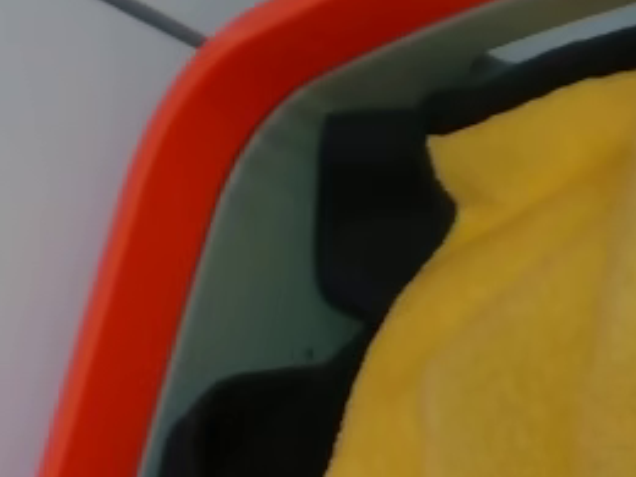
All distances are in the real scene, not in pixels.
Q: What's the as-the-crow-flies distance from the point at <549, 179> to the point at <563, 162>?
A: About 0.6 cm.
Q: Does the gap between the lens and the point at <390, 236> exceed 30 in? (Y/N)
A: N
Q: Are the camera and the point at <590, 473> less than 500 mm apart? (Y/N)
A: Y
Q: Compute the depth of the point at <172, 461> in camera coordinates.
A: Maybe 36.1 cm.
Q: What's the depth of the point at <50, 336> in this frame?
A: 39.3 cm.
